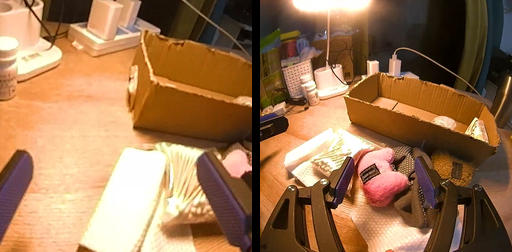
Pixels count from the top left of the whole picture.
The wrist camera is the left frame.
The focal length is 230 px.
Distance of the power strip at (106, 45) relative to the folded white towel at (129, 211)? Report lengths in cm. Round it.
around 26 cm
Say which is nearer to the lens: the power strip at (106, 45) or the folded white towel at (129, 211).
the folded white towel
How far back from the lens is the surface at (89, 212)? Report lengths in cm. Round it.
around 17 cm
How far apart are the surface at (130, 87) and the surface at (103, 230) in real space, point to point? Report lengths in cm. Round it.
around 18 cm
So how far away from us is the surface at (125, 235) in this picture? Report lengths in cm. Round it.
around 15 cm
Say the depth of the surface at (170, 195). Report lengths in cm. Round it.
around 18 cm
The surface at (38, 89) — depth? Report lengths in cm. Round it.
around 25 cm
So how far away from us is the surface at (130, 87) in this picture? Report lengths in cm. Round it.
around 28 cm
